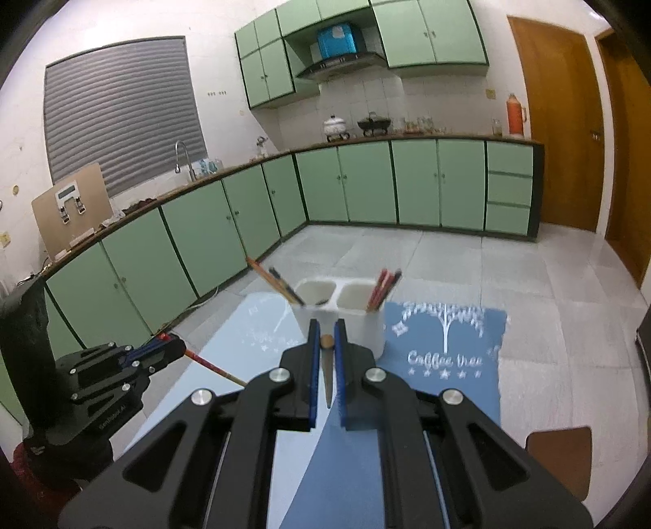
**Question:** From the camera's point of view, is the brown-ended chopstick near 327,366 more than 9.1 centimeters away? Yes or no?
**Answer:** yes

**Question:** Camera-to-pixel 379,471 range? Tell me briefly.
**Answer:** Its depth is about 23.6 centimeters.

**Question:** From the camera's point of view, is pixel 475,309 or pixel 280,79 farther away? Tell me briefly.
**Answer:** Pixel 280,79, it's more distant.

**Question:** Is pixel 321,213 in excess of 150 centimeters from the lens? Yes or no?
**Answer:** yes

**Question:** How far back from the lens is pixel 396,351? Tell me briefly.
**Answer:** Around 41.0 centimeters.

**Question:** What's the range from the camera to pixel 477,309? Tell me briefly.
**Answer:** It's roughly 44.5 centimeters from the lens.

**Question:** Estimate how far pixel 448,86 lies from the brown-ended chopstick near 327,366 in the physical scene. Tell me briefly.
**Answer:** That's roughly 244.2 centimeters.

